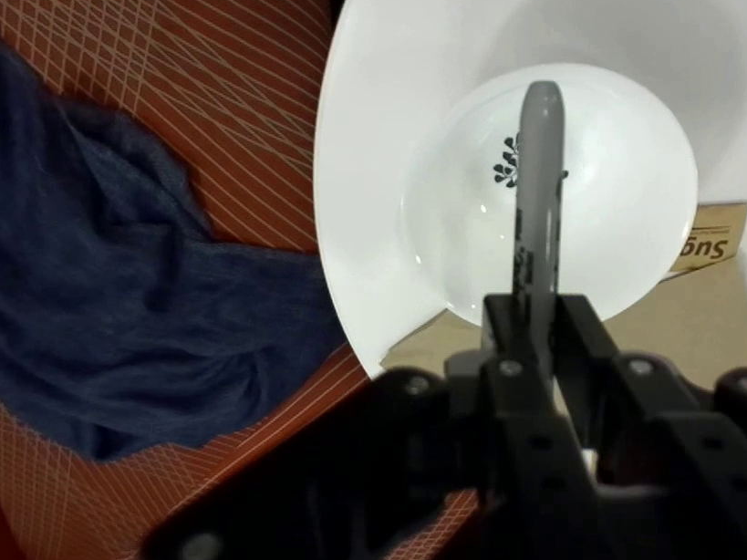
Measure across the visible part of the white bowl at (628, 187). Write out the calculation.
Actual size: about 14.4 cm
Edge pixels: (403, 199), (697, 186)
Apparent size = sqrt((697 - 403)^2 + (199 - 186)^2) = 294 px
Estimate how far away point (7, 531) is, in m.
0.97
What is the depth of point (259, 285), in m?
0.75
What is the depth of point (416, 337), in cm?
45.4
